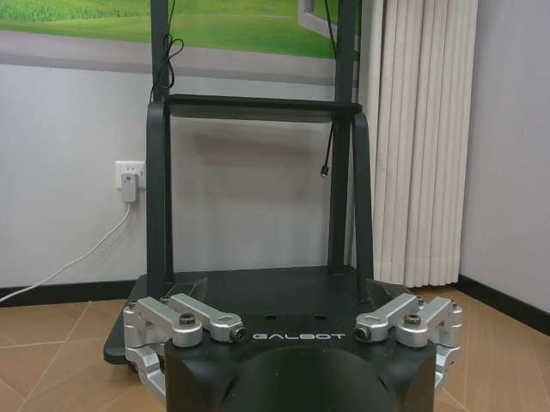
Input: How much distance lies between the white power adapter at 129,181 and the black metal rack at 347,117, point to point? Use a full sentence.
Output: Going straight from the white power adapter at 129,181 to the black metal rack at 347,117 covers 65.4 cm.
